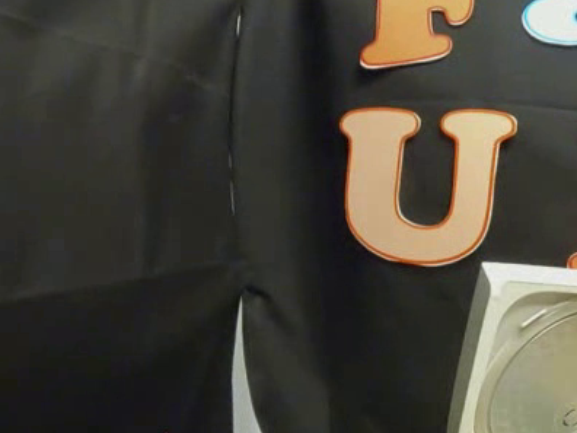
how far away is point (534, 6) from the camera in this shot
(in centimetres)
67.2 cm.

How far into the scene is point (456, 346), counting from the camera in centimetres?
70.5 cm.

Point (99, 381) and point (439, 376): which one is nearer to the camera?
Point (99, 381).

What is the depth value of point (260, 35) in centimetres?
94.0 cm.

